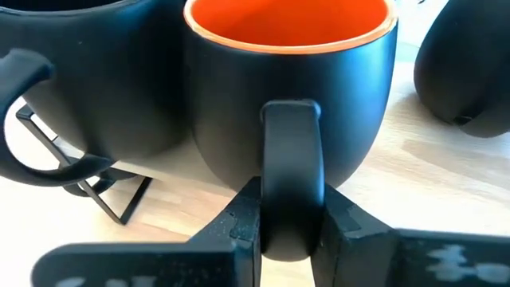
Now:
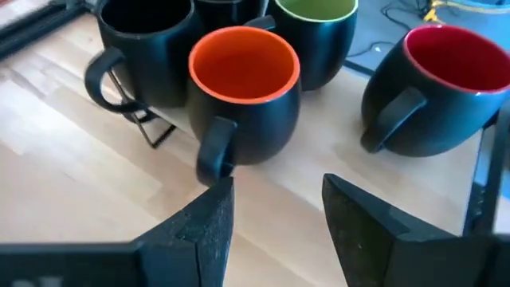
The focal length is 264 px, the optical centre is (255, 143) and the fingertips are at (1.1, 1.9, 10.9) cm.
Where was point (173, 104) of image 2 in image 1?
[160, 144]
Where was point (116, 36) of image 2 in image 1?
[20, 21]
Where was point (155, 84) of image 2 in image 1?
[123, 114]
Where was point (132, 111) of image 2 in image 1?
[81, 176]
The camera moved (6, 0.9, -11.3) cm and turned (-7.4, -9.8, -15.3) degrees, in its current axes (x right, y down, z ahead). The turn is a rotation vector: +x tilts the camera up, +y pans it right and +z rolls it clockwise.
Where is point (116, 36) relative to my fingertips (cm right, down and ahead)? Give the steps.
In image 1: (20, 21)
Lens distortion: small
With the camera's turn undone = (20, 21) rotated by (7.4, 9.8, 15.3) degrees = (117, -57)
Shift in y = -57 − 36 = -93 px
Pixels from centre = -57 − 143 = -200 px
Depth = (focal length × move down − pixels from centre × move ahead) ÷ shift = (264 × 0.9 − (-200) × (-11.3)) ÷ (-93) = (237.6 − 2260) ÷ (-93) = -2022.4 ÷ (-93) = 21.7 cm
Right of the camera = (x − centre x) × depth ÷ focal length = (116 − 255) × 21.7 ÷ 264 = -11.4 cm
Down from the camera = (y − centre y) × depth ÷ focal length = (36 − 143) × 21.7 ÷ 264 = -8.8 cm
From the fingertips = (right, down, depth) − fingertips = (-11.4, -8.8, 21.7) − (1.1, 1.9, 10.9) = (-12.5, -10.7, 10.8) cm
If I closed now, would that point be between the fingertips? no
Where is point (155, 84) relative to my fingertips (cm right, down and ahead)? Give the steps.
In image 1: (123, 114)
Lens distortion: small
With the camera's turn undone = (123, 114) rotated by (7.4, 9.8, 15.3) degrees = (188, 55)
Shift in x = 188 − 155 = 33 px
Pixels from centre = 188 − 255 = -67 px
Depth = (focal length × move right − pixels from centre × move ahead) ÷ shift = (264 × 6 − (-67) × (-11.3)) ÷ 33 = (1584 − 757.1) ÷ 33 = 826.9 ÷ 33 = 25.1 cm
Right of the camera = (x − centre x) × depth ÷ focal length = (155 − 255) × 25.1 ÷ 264 = -9.5 cm
Down from the camera = (y − centre y) × depth ÷ focal length = (84 − 143) × 25.1 ÷ 264 = -5.6 cm
From the fingertips = (right, down, depth) − fingertips = (-9.5, -5.6, 25.1) − (1.1, 1.9, 10.9) = (-10.6, -7.5, 14.2) cm
If I closed now, would that point be between the fingertips? no
